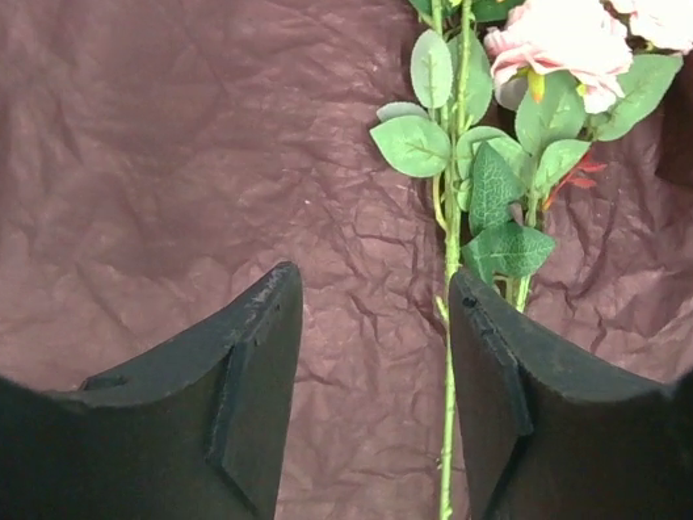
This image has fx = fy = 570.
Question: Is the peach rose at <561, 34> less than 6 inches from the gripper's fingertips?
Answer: No

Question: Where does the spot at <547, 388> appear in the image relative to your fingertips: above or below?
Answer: Below

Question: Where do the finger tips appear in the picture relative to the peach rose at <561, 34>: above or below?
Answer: Below

